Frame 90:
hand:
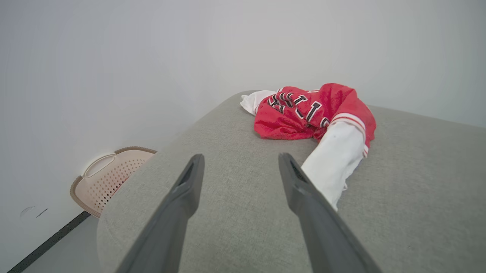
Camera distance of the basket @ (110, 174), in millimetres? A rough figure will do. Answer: 687 millimetres
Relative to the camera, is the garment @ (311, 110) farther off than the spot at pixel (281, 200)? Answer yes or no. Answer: yes
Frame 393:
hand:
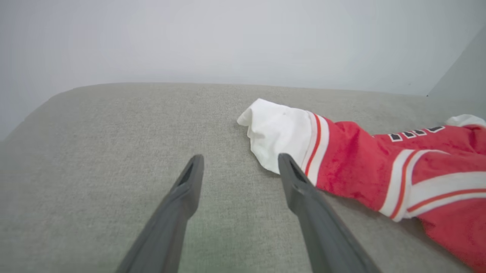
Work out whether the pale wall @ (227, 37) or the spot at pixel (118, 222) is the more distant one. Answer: the pale wall @ (227, 37)
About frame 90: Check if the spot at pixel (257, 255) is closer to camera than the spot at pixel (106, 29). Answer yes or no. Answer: yes
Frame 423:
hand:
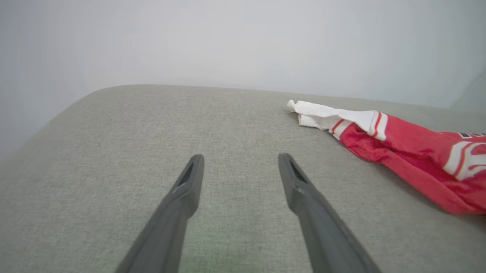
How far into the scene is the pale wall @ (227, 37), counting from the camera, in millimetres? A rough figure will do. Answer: 439 millimetres
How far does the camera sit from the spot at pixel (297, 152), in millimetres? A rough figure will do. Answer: 228 millimetres
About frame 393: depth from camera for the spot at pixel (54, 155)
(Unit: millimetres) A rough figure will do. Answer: 211 millimetres
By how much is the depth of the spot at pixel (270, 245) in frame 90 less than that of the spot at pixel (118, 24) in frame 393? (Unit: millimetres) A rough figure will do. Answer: 180 millimetres
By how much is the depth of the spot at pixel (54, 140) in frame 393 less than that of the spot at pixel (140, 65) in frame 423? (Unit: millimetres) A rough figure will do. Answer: 241 millimetres
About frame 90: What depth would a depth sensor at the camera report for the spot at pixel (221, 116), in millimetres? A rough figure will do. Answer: 381 millimetres
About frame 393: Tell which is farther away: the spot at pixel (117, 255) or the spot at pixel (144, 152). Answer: the spot at pixel (144, 152)
